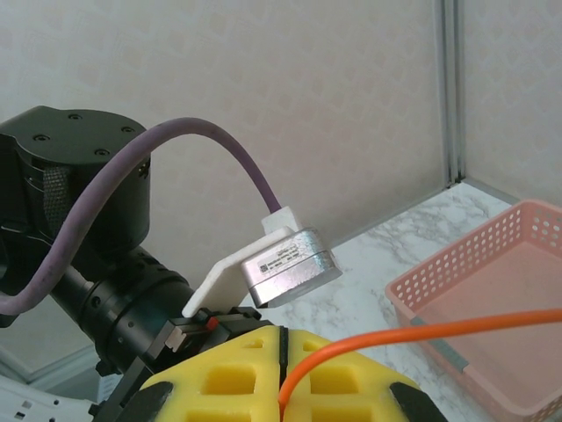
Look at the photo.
camera-to-point at <185, 252> distance	67.2 cm
depth to the point at <399, 20>	61.1 cm
the point at <133, 291> depth (from camera)	18.5 cm
depth difference (the point at <178, 173> farther than the point at <183, 285>)	38.7 cm
depth reading for the point at <245, 213>	67.9 cm
distance camera to the point at <352, 83>	63.5 cm
distance between the point at <178, 173> and the point at <399, 20>	47.3 cm
